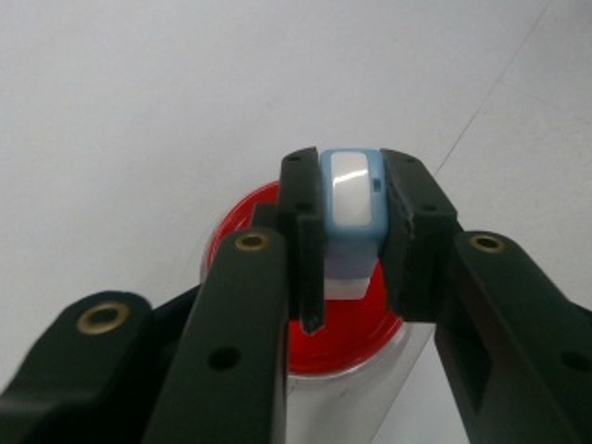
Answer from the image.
Tell me which of the light blue casing at (354, 189) and the round red dish at (346, 326) is more distant from the lens.
round red dish

Tell me the distance from the viewpoint to the spot at (433, 80). Measure in cm. No need to be exact.
21

Going by depth from the camera, is the spot at (243, 193) the nearer one relative to the spot at (470, 89)? (Y/N)
Y

